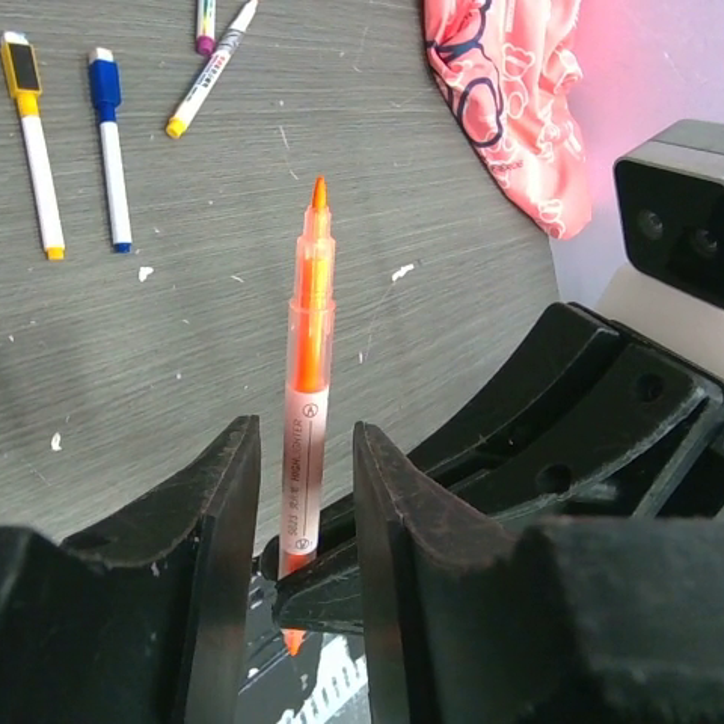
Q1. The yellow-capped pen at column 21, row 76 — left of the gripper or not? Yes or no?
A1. yes

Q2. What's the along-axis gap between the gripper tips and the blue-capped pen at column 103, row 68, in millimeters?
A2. 244 mm

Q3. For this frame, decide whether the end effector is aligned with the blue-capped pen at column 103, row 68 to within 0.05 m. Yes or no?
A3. no

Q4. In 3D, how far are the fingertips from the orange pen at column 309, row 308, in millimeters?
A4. 38 mm

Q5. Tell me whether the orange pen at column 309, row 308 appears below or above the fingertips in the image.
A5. above

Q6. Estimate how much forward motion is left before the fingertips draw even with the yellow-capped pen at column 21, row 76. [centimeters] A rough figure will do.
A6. 21 cm

